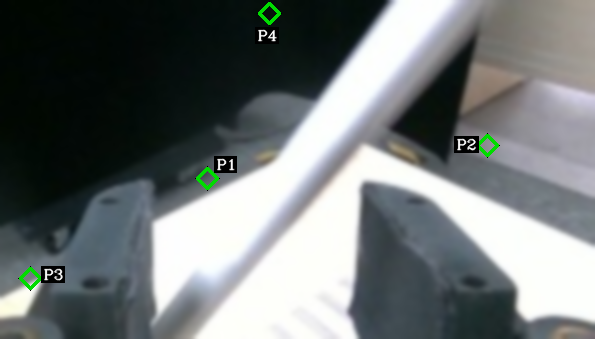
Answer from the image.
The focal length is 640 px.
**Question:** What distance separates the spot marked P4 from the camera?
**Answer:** 1.68 m

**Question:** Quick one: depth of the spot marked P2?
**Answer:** 1.93 m

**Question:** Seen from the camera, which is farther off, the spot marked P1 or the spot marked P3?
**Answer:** The spot marked P1

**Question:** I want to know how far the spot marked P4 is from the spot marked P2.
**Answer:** 0.74 m

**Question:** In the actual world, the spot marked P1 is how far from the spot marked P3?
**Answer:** 0.53 m

